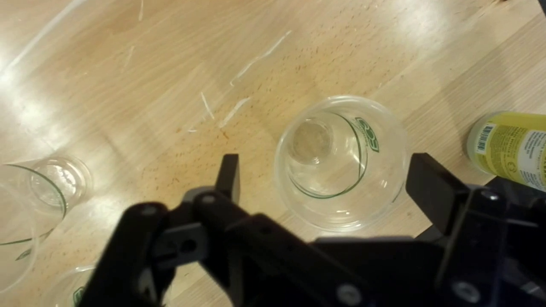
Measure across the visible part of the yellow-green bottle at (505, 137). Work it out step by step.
True span ~ 6.7 cm
Opposite edges: (505, 111), (505, 178)
Apparent span = 178 - 111 = 67 px
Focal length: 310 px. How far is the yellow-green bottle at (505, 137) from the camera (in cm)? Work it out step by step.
Depth = focal length * true span / apparent span = 310 * 6.7 / 67 = 31.0 cm
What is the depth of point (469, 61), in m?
0.323
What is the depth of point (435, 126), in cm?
33.4
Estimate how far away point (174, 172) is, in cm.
31.5
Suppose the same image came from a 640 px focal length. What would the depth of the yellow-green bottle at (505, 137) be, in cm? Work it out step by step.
Depth = focal length * true span / apparent span = 640 * 6.7 / 67 = 64.0 cm
